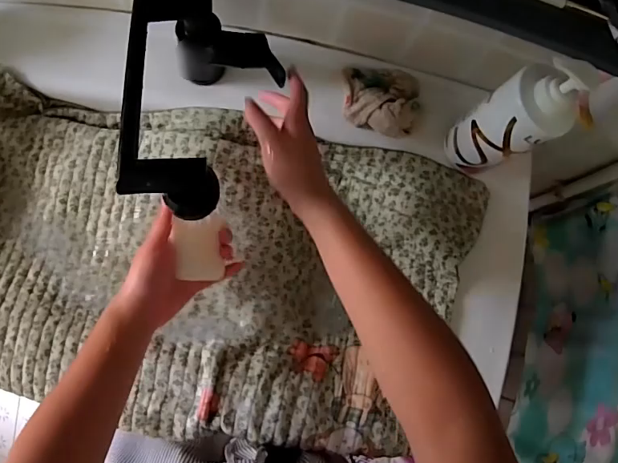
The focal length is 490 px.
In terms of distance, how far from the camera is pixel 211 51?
50.3cm

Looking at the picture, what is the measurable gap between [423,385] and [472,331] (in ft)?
0.823

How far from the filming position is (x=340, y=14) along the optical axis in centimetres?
53.4

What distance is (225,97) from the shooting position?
57.9 centimetres

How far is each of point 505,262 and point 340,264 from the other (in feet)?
0.938

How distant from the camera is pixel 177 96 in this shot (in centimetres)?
58.0

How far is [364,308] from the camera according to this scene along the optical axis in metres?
0.402

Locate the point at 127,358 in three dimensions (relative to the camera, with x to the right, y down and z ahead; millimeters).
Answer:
(-160, 116, 409)

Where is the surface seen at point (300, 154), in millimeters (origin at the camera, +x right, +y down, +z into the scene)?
(-7, -69, 443)

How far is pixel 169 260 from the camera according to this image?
1.516 feet

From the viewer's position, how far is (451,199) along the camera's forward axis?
595 millimetres

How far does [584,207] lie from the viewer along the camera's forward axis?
0.823m

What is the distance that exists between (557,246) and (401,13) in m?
0.622

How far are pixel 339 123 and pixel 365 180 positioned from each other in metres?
0.082

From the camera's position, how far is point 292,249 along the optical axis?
0.595m

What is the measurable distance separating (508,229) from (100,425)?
1.717 feet

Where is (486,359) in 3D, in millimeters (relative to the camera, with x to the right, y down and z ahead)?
(227, 161, 581)
